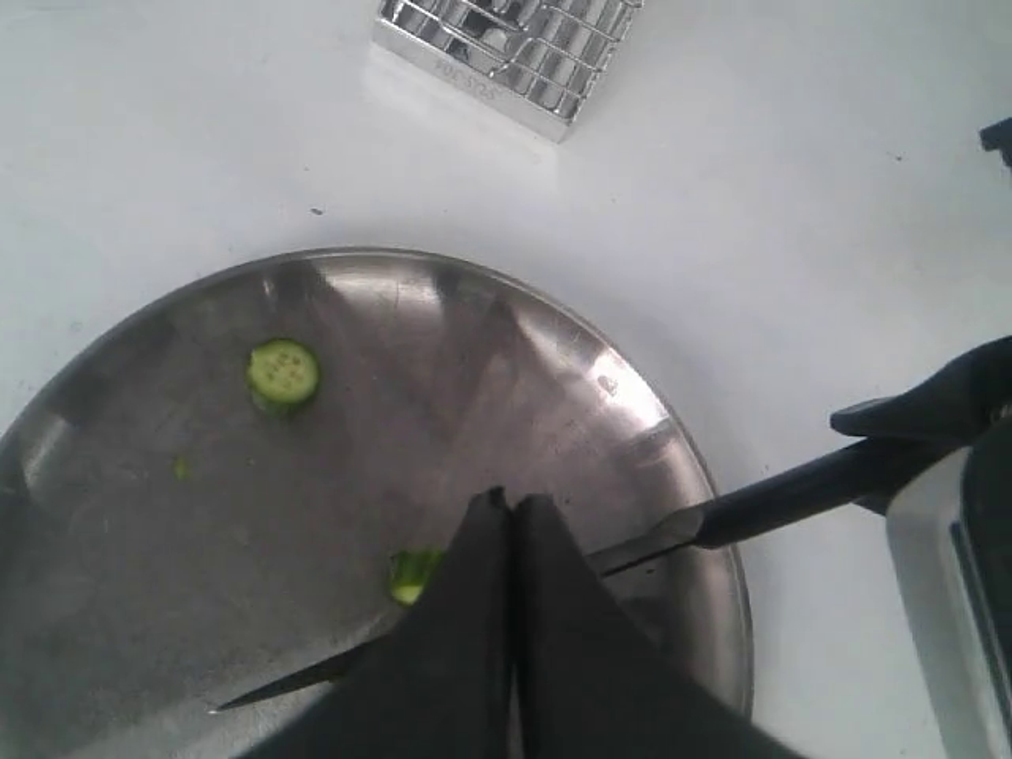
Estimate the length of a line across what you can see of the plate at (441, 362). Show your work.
Real size ~ 13.8 cm
Edges: (179, 290), (368, 639)
Size in pixels = sqrt((368 - 179)**2 + (639 - 290)**2) = 397 px
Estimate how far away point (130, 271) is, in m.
0.29
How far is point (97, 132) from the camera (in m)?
0.31
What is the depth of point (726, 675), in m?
0.29
